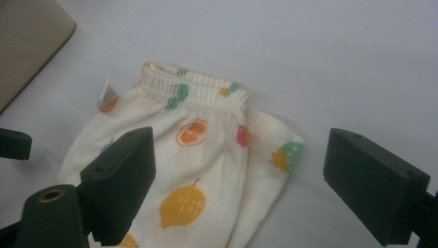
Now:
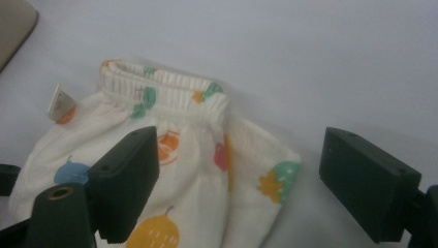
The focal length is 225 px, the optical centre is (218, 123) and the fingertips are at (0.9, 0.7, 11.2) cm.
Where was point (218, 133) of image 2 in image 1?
[241, 118]
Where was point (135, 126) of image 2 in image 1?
[168, 116]
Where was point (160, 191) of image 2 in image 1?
[189, 166]
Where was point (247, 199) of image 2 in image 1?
[261, 171]
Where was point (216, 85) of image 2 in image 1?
[236, 84]
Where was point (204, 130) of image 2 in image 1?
[229, 117]
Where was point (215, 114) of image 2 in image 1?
[238, 104]
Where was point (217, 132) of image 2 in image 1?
[240, 118]
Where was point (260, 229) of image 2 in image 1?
[271, 194]
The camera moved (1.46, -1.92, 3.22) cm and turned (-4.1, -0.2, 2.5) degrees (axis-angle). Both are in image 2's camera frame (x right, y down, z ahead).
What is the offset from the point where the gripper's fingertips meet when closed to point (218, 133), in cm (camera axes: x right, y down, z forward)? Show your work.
In image 1: (241, 118)
Lens distortion: small
Corrected for the turn = (241, 118) rotated by (4.1, 0.2, -2.5) degrees = (241, 101)
Disparity in y = 101 - 133 = -32 px
Pixels from centre = 101 - 123 = -22 px
Depth = (focal length * move down - pixels from centre * move ahead) / disparity = (225 * (-1.92) - (-22) * 3.22) / (-32) = (-432 - (-70.84)) / (-32) = -361.16 / (-32) = 11.3 cm
Right of the camera = (x - centre x) * depth / focal length = (218 - 218) * 11.3 / 225 = 0.0 cm
Down from the camera = (y - centre y) * depth / focal length = (133 - 123) * 11.3 / 225 = 0.5 cm
Offset = (right, down, depth) - fingertips = (0.0, 0.5, 11.3) - (0.9, 0.7, 11.2) = (-0.9, -0.2, 0.1) cm
Between the fingers? yes
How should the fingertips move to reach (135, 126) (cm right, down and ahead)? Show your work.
In image 1: (168, 116)
Lens distortion: small
Corrected for the turn = (168, 116) rotated by (4.1, 0.2, -2.5) degrees = (168, 102)
Disparity in x = 168 - 135 = 33 px
Pixels from centre = 168 - 218 = -50 px
Depth = (focal length * move right - pixels from centre * move ahead) / disparity = (225 * 1.46 - (-50) * 3.22) / 33 = (328.5 - (-161)) / 33 = 489.5 / 33 = 14.8 cm
Right of the camera = (x - centre x) * depth / focal length = (135 - 218) * 14.8 / 225 = -5.5 cm
Down from the camera = (y - centre y) * depth / focal length = (126 - 123) * 14.8 / 225 = 0.2 cm
Offset = (right, down, depth) - fingertips = (-5.5, 0.2, 14.8) - (0.9, 0.7, 11.2) = (-6.4, -0.5, 3.6) cm
Between the fingers? no
